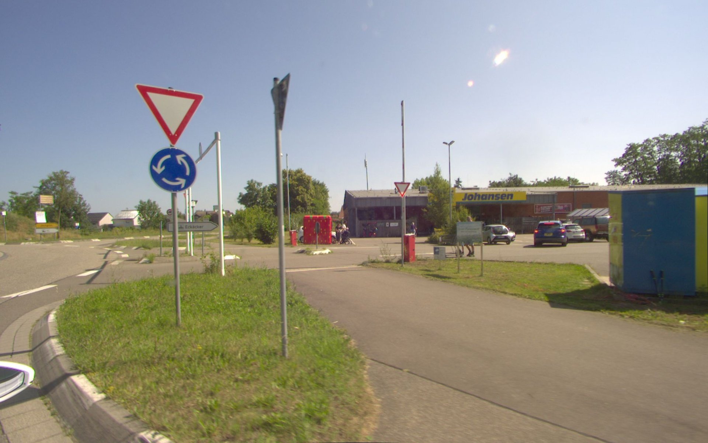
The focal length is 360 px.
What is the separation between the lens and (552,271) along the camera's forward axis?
1103cm

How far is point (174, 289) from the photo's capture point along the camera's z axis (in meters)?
7.90

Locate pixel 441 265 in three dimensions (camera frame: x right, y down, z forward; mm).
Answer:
(3108, 1269, 12912)

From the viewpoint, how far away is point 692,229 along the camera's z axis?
6.92m

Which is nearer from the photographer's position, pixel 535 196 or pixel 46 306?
pixel 46 306

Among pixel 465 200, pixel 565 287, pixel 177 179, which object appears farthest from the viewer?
pixel 465 200

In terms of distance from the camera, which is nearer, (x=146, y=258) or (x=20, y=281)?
(x=20, y=281)

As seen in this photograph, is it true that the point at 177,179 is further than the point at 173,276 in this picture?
No

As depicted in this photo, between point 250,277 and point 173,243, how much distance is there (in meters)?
14.2

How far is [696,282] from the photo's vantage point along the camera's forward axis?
692cm

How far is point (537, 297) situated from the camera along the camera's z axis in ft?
25.4

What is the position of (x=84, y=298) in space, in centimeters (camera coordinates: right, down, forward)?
(-497, 124, 668)

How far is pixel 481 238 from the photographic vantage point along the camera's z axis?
10.6 metres

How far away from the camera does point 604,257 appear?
588 inches

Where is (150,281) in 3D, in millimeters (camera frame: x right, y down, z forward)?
(-4762, 1201, 8442)

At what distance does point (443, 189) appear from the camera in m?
32.5

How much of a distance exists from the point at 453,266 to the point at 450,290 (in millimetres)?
4473

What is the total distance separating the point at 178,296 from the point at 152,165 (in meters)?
3.16

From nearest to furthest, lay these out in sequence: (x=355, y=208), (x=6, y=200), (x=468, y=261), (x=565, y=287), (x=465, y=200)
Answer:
1. (x=565, y=287)
2. (x=468, y=261)
3. (x=465, y=200)
4. (x=355, y=208)
5. (x=6, y=200)

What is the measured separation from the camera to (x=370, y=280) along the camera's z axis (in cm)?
1006

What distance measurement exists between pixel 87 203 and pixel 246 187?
23645 millimetres

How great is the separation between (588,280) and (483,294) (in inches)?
153

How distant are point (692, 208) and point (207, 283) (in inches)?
406
